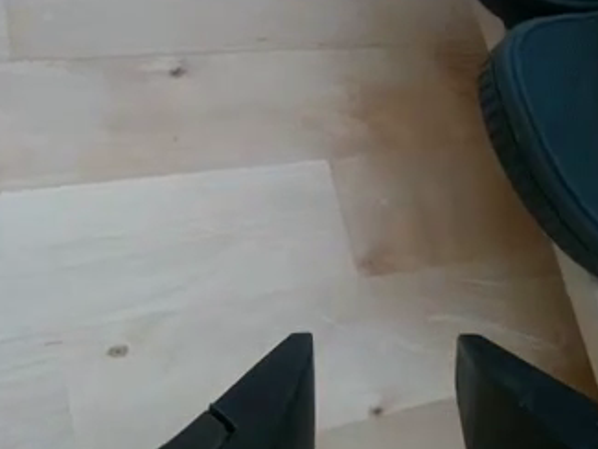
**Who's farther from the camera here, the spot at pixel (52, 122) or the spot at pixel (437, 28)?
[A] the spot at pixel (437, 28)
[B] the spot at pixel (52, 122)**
[A] the spot at pixel (437, 28)

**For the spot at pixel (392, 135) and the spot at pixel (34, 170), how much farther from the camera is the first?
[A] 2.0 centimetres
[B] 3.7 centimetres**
[B] 3.7 centimetres

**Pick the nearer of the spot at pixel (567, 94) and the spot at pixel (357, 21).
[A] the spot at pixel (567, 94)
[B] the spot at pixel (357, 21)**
[A] the spot at pixel (567, 94)

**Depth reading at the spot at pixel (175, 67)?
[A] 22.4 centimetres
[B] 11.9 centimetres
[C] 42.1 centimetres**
[A] 22.4 centimetres

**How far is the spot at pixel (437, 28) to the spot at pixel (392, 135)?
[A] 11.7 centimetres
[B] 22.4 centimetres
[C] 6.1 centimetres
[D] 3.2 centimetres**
[C] 6.1 centimetres

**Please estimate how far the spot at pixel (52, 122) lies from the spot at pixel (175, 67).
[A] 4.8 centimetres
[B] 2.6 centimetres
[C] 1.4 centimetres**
[A] 4.8 centimetres

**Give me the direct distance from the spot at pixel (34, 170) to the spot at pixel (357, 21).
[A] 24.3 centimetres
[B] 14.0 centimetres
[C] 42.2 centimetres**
[B] 14.0 centimetres

